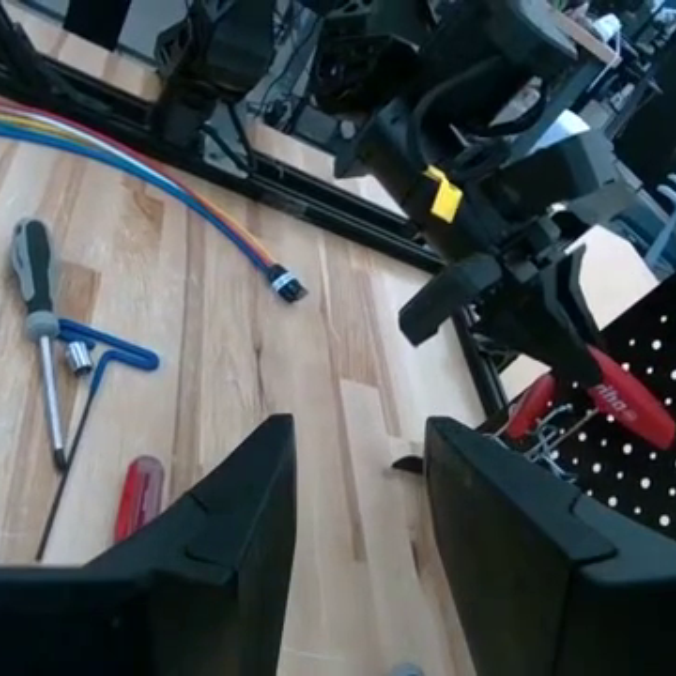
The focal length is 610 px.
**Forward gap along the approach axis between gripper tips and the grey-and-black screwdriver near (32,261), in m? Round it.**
The gripper's remaining advance to be level with the grey-and-black screwdriver near (32,261) is 0.33 m.

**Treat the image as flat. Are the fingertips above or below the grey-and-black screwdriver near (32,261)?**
The fingertips appear below the grey-and-black screwdriver near (32,261) in the image.

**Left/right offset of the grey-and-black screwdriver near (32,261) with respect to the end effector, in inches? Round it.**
The side offset from the fingertips to the grey-and-black screwdriver near (32,261) works out to 8 in to the left.

